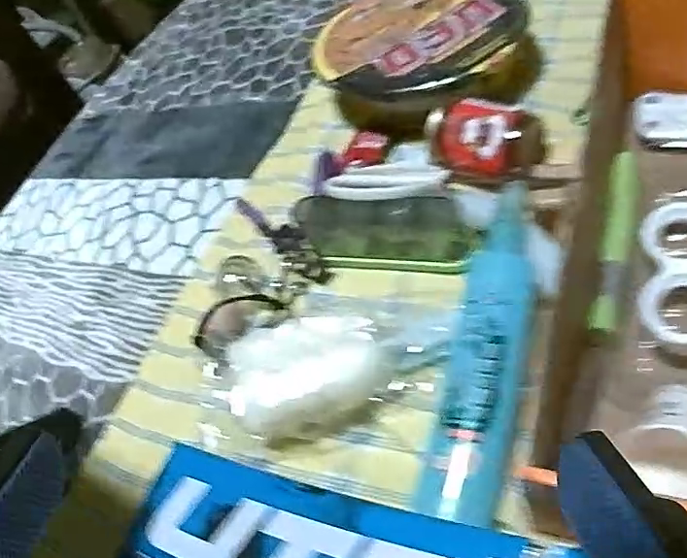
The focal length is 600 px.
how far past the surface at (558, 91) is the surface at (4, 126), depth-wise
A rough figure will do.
59 centimeters
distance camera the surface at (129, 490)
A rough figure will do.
32 centimeters
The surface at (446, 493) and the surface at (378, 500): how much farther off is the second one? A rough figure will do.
4 centimeters
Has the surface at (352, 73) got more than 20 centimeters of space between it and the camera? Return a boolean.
true
